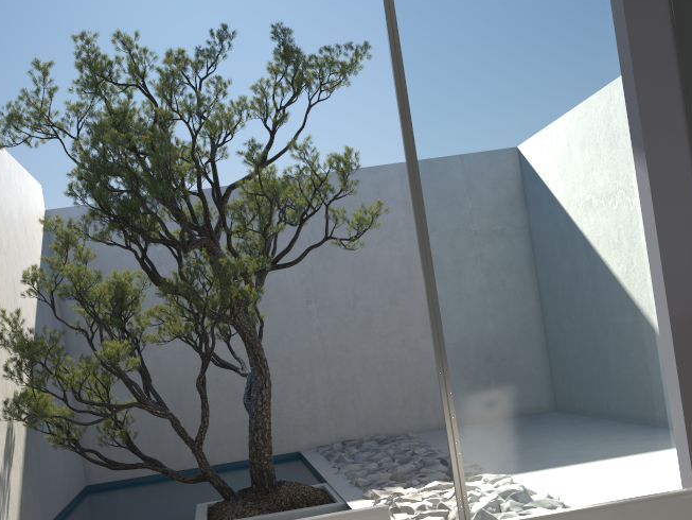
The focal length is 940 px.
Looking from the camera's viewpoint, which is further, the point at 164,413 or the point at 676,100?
the point at 164,413

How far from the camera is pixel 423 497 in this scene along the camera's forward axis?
5.70m

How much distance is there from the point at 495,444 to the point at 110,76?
3546mm

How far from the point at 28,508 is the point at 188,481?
1125mm

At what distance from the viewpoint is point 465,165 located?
3741 millimetres

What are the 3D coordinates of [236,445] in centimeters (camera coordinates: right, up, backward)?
(-109, -185, -924)

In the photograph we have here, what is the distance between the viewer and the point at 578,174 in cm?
380

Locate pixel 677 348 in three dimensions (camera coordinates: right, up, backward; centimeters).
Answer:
(127, -34, -366)

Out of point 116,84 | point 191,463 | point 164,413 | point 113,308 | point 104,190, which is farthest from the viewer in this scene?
point 191,463

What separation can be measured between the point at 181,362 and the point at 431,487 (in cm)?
397

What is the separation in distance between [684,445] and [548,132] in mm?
1329

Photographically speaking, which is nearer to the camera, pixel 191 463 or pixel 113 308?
pixel 113 308

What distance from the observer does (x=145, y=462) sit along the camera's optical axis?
21.4 feet

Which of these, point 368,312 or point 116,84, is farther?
point 368,312

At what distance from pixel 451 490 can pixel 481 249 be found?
2.57m

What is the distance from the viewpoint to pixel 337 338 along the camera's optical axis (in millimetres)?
9498

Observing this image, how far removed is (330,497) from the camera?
21.4ft

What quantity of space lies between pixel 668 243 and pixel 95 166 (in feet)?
9.92

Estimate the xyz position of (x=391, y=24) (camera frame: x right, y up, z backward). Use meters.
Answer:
(0.17, 0.90, -3.74)

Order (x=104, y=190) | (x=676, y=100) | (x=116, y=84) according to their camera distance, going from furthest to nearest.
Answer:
(x=116, y=84)
(x=104, y=190)
(x=676, y=100)

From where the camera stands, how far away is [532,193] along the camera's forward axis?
12.4 feet

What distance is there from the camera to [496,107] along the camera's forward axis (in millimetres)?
3781

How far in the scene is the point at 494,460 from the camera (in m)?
3.64
